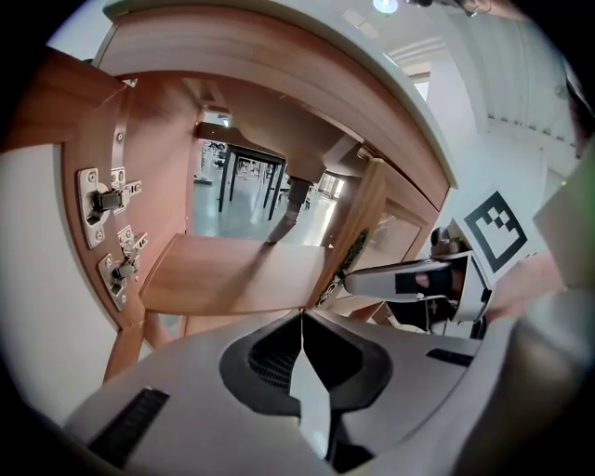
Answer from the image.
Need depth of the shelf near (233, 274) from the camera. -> Roughly 257 millimeters.
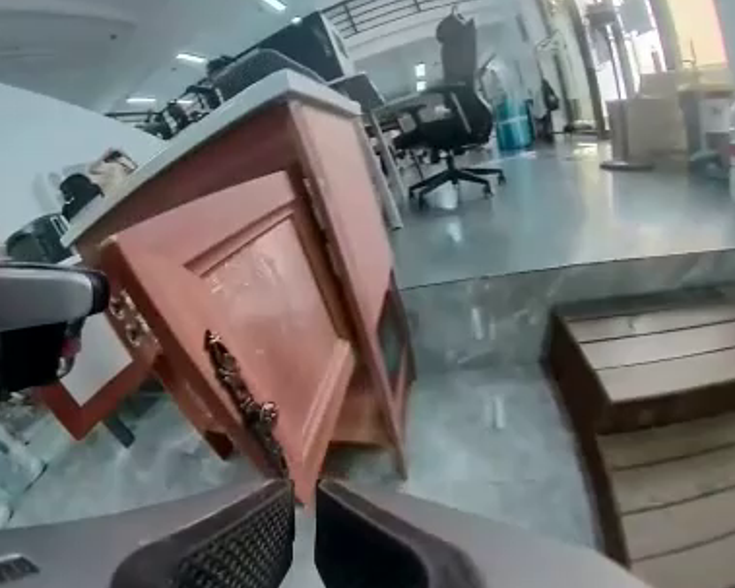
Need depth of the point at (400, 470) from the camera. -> Roughly 608 millimeters.
